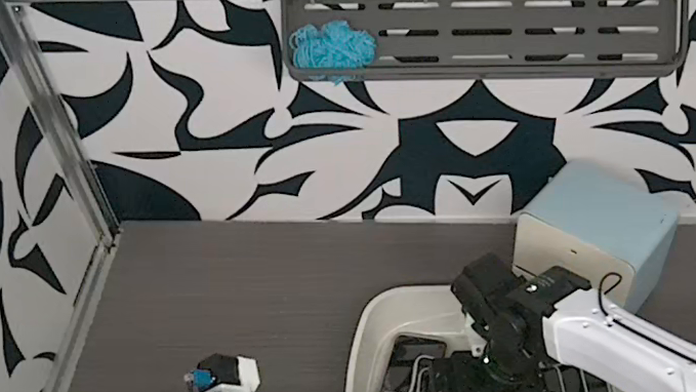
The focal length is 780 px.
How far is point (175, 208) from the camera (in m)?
1.24
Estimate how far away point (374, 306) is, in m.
1.02
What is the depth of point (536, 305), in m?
0.71
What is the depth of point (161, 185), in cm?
120.9
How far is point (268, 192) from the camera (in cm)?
122.5
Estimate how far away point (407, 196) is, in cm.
123.2
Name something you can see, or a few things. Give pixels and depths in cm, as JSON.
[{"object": "blue crumpled cloth", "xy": [335, 50], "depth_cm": 92.2}]
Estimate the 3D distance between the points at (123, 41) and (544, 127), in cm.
58.8
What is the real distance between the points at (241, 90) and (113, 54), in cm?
16.9
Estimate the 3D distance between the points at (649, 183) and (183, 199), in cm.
73.4
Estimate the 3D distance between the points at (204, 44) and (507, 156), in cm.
45.1
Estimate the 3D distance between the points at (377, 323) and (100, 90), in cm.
50.6
